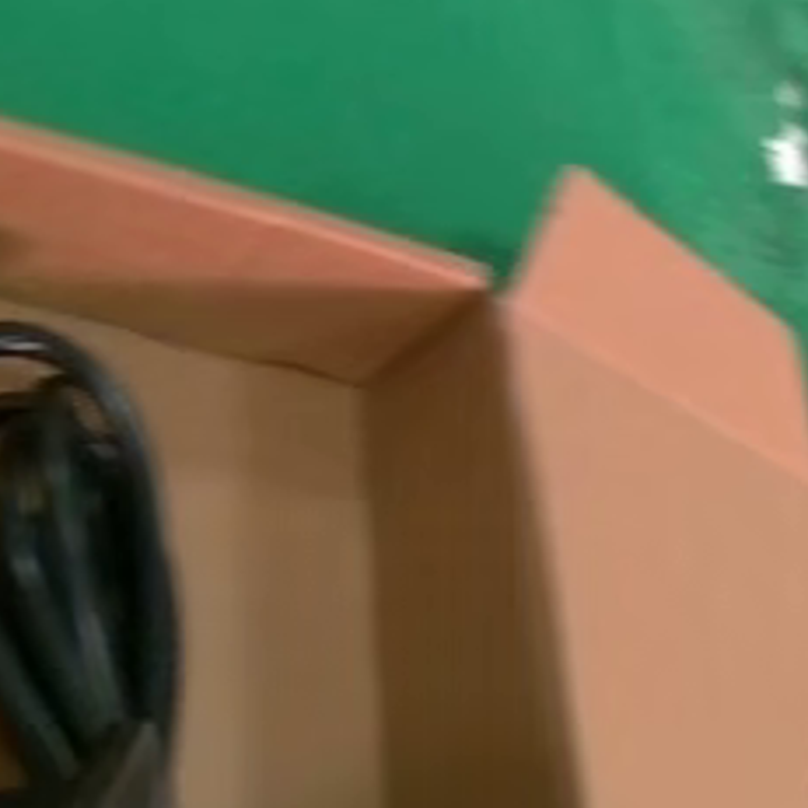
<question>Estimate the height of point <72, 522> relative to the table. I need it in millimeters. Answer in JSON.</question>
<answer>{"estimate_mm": 30}</answer>
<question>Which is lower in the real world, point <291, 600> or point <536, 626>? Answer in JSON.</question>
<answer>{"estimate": "point <291, 600>"}</answer>
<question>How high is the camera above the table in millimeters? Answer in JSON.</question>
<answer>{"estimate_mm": 247}</answer>
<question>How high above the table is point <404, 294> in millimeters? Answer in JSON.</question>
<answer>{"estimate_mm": 38}</answer>
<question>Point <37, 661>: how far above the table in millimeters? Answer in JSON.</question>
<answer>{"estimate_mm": 25}</answer>
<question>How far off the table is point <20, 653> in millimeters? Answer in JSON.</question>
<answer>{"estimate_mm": 22}</answer>
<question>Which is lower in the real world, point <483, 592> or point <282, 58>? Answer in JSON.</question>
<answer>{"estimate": "point <282, 58>"}</answer>
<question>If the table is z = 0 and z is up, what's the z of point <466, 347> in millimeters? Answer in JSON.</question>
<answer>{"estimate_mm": 37}</answer>
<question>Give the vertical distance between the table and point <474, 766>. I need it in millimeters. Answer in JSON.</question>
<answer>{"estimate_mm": 23}</answer>
